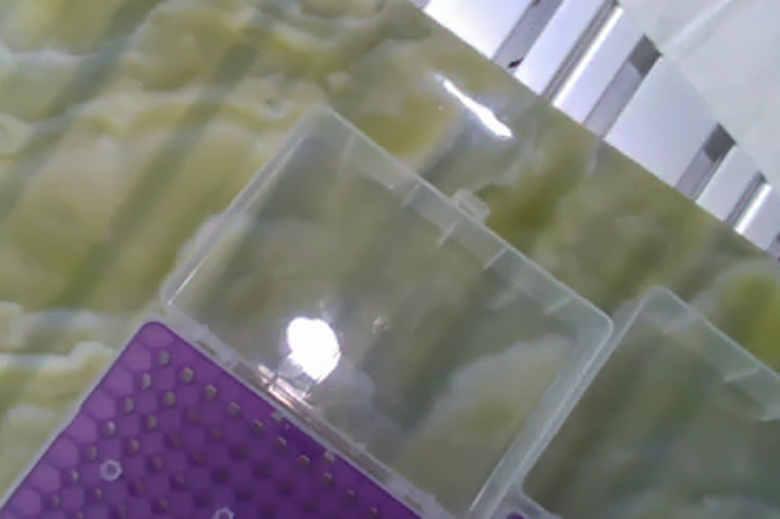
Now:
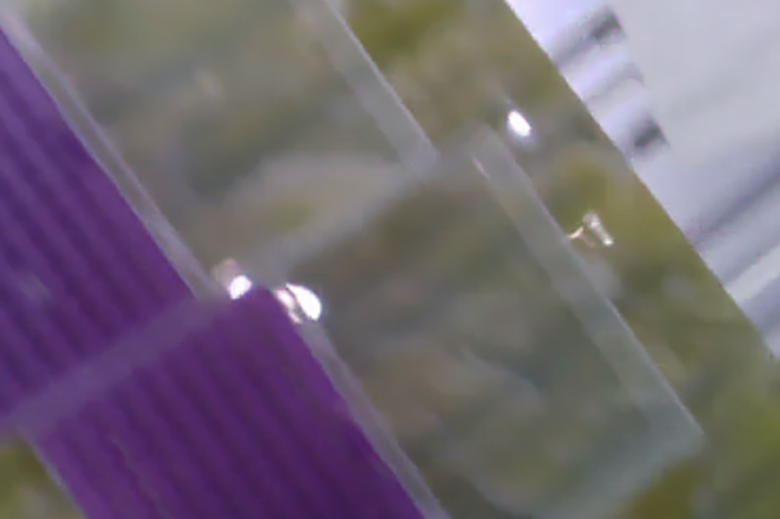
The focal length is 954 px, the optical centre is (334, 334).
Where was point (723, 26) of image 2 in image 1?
out of view
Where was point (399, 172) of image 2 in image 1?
[576, 345]
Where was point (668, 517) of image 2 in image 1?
out of view
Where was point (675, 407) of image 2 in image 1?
out of view
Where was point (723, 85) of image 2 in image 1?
out of view
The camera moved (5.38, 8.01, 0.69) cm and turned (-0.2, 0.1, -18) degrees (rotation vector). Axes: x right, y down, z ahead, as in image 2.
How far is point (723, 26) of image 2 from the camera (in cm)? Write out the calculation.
Same point in image 1: out of view, so can't triangulate
Depth by eye ≈ 31.9 cm
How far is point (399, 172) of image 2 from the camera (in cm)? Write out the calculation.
Same point in image 1: (576, 345)
Lens distortion: small
Corrected for the turn = (576, 345) rotated by (0.2, -0.1, 18) degrees = (560, 416)
Parallax in y = 416 − 172 = 244 px
Pixels from centre = 416 − 334 = 82 px
Depth = (focal length × move down − pixels from centre × move ahead) ÷ parallax = (954 × 8.01 − 82 × 0.69) ÷ 244 = (7641.54 − 56.58) ÷ 244 = 7584.96 ÷ 244 = 31.1 cm
